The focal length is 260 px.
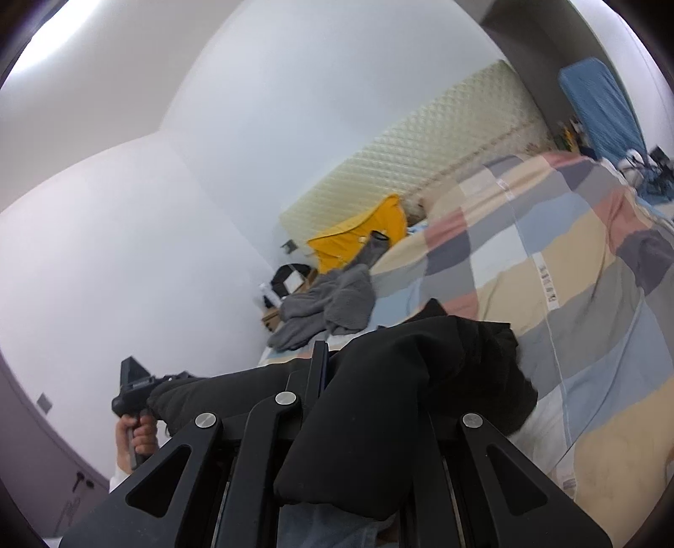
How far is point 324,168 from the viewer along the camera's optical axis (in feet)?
4.955

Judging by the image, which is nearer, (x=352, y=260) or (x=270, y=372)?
(x=270, y=372)

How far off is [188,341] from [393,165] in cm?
162.2

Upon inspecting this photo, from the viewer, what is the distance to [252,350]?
5.833ft

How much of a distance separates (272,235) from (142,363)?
1332 millimetres

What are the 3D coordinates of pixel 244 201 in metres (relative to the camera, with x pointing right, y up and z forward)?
(-0.703, 0.622, 1.876)

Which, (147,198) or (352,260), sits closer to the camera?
(352,260)

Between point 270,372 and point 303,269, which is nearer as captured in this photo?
point 270,372

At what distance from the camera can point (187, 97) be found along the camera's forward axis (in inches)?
57.01

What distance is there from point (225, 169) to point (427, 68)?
1.566m

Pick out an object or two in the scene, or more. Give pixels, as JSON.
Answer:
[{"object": "black garment", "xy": [442, 363]}, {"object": "checked cover", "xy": [590, 296]}]

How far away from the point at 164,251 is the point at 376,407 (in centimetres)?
189.1

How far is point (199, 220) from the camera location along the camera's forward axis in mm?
1810

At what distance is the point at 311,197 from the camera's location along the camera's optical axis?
157.5 centimetres

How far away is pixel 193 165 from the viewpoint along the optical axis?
71.06 inches

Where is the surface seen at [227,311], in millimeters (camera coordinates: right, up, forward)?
(-767, -215, 1753)

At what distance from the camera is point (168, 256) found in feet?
5.034

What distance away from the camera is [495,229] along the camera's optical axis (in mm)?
712
